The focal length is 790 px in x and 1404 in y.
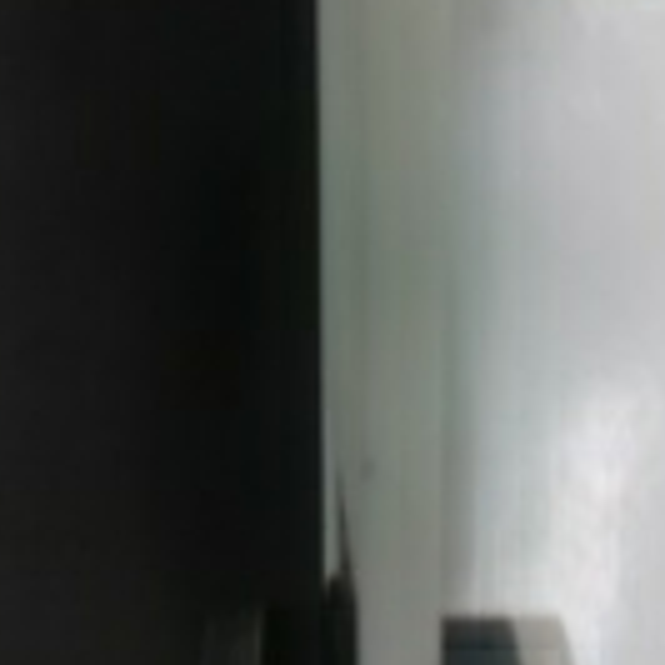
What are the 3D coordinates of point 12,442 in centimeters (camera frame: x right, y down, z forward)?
(-4.9, 0.9, 12.2)

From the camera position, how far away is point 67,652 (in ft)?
0.42

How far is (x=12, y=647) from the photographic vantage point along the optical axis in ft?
0.42

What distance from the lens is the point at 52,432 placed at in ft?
0.40

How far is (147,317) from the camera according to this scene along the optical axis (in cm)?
11.7

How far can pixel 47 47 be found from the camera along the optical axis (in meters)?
0.11

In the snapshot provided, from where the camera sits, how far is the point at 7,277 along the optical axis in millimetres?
117

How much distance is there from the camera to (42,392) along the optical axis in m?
0.12

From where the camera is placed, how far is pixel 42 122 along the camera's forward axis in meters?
0.11

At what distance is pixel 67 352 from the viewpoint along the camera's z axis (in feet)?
0.39

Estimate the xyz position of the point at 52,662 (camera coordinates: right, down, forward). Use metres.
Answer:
(-0.044, 0.029, 0.127)
